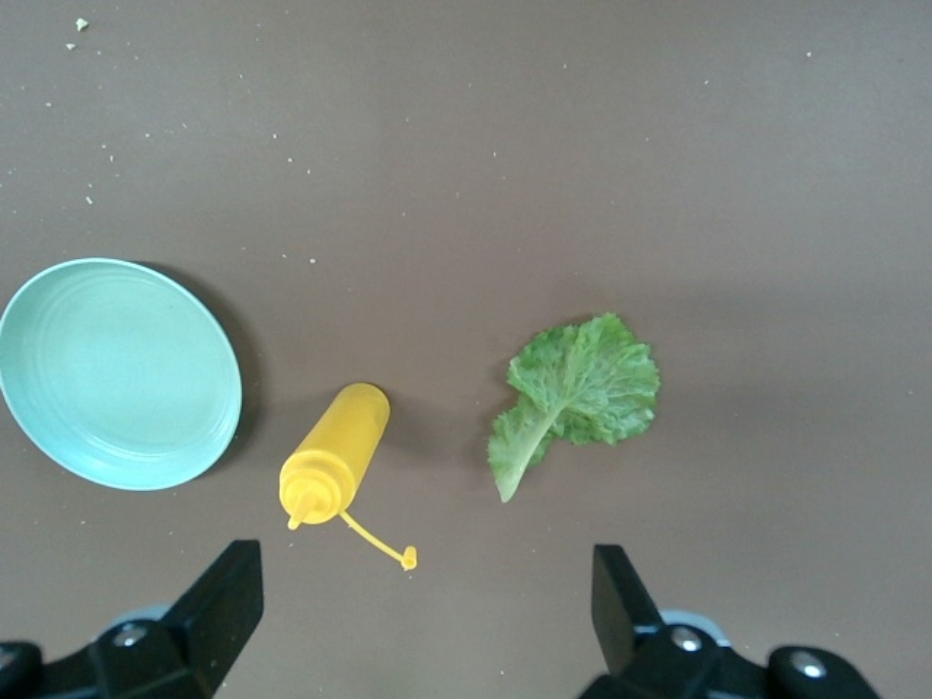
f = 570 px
Which way, right or left, should the view swing so the shot moves off the lettuce leaf and onto the yellow squeeze bottle at 322,476?
left
Which way, right or left, should the view swing so the shot moves off the yellow squeeze bottle at 322,476 and onto the lettuce leaf?
right
